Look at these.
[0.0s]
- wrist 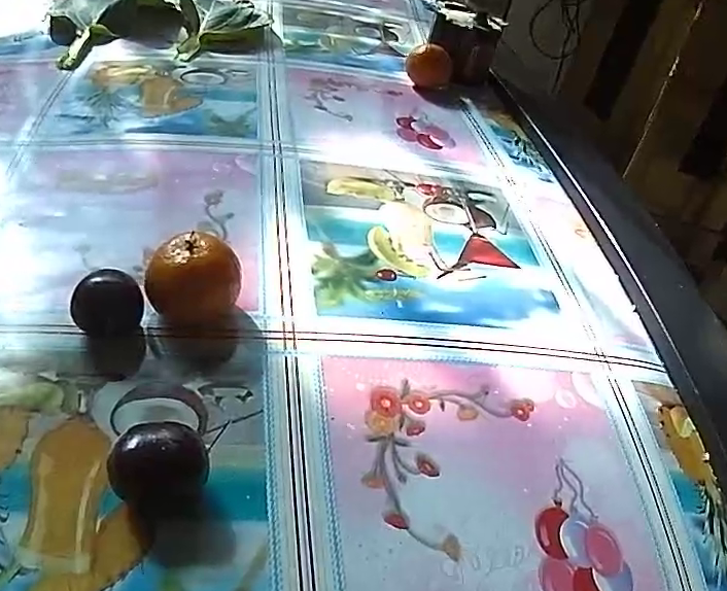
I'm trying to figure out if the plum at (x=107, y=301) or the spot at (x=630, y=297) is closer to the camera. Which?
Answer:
The plum at (x=107, y=301).
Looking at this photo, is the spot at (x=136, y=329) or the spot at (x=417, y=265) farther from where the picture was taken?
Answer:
The spot at (x=417, y=265).
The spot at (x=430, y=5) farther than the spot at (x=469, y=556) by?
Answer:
440 mm.
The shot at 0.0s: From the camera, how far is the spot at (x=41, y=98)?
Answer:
369 mm.
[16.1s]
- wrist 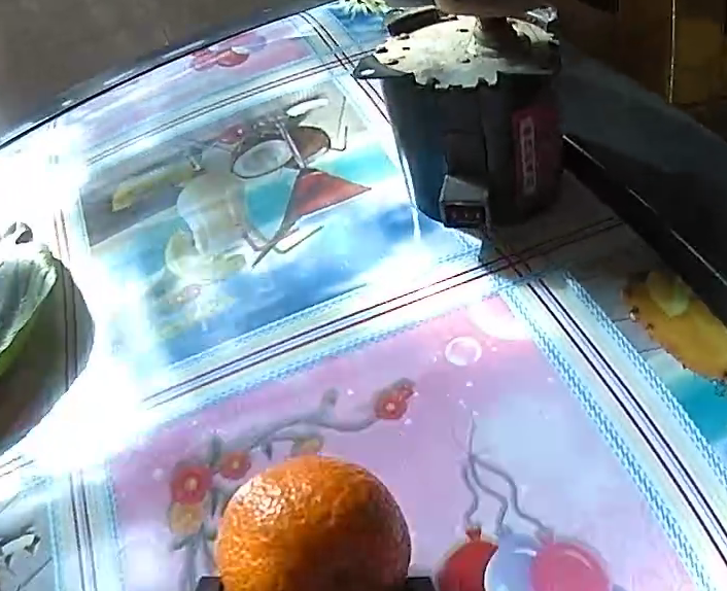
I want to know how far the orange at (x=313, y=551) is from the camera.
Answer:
97 mm.
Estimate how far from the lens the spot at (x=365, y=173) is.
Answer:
244 mm.
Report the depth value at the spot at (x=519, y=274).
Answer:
191 mm.
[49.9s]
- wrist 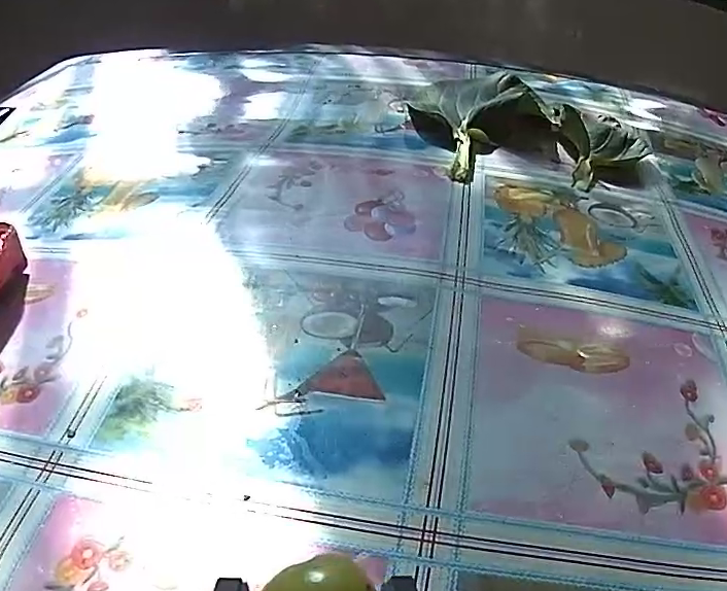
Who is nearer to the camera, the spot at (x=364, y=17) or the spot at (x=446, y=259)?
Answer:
The spot at (x=446, y=259).
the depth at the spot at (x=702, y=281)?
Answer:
341 mm.
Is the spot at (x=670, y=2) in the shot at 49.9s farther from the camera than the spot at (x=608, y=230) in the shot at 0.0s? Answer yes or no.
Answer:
Yes.
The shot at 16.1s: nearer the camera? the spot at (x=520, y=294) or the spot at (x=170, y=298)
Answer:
The spot at (x=520, y=294).
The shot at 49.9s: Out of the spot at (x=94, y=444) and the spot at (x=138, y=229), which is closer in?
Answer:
The spot at (x=94, y=444).
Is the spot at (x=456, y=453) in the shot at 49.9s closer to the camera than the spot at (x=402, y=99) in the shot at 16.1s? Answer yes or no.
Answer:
No.
